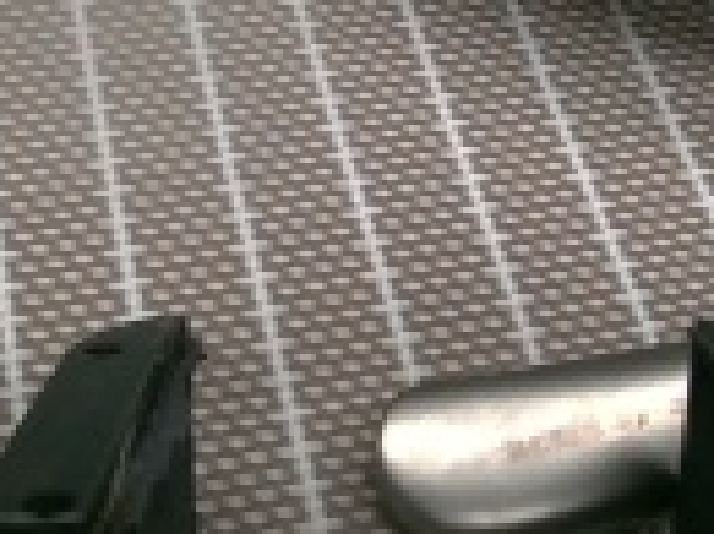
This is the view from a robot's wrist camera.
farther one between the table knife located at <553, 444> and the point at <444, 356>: the point at <444, 356>
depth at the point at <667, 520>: 9.8 cm
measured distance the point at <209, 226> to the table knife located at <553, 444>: 4.8 cm
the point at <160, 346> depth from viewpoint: 9.1 cm
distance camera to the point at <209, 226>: 12.8 cm
